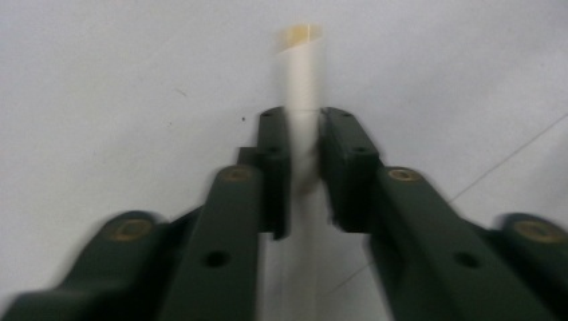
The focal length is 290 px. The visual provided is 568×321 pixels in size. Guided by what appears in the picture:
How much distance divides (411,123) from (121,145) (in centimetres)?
10.6

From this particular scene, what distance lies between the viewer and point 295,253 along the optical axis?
99 mm

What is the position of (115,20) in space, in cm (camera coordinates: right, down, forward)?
(-5.8, -4.8, 9.9)

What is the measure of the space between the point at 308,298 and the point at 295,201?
3.7 cm

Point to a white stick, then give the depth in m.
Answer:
(302, 86), 0.090 m

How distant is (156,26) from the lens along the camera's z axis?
0.099 metres

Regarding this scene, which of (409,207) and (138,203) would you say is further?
(138,203)

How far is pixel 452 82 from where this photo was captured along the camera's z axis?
104 mm

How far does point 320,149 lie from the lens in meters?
0.094

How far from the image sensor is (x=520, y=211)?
4.36 inches

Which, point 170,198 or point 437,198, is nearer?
point 437,198

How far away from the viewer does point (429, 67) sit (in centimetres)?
10.4

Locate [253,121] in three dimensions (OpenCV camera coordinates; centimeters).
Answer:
(-1.1, -1.4, 10.4)

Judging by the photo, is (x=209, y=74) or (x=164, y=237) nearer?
(x=164, y=237)

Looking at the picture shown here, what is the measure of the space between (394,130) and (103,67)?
10.6cm

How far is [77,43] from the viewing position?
99 mm

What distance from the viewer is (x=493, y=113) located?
0.349 feet

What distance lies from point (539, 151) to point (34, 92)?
18.5 centimetres
